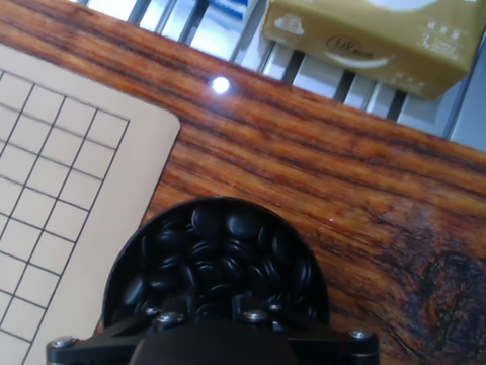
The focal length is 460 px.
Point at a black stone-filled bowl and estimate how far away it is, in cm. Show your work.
Location: (216, 249)
Endpoints: (115, 262), (315, 259)
Span in the image = √((315 − 115)² + (262 − 259)²) = 200 px
Physical span ≈ 11.5 cm
Depth = focal length × physical span / span in the image = 460 × 11.5 / 200 = 26.4 cm
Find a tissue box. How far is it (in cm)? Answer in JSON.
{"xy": [403, 41], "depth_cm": 28.1}
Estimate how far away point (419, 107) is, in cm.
33.2
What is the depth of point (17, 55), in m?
0.33
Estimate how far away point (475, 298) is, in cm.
31.1
